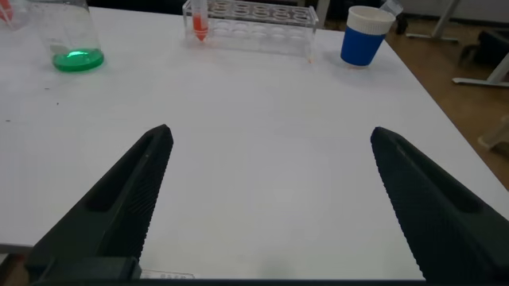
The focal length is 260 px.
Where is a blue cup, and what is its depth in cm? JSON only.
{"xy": [370, 21], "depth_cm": 41.7}
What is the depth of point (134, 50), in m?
0.469
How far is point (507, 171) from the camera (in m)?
1.351
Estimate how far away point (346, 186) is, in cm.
28.1
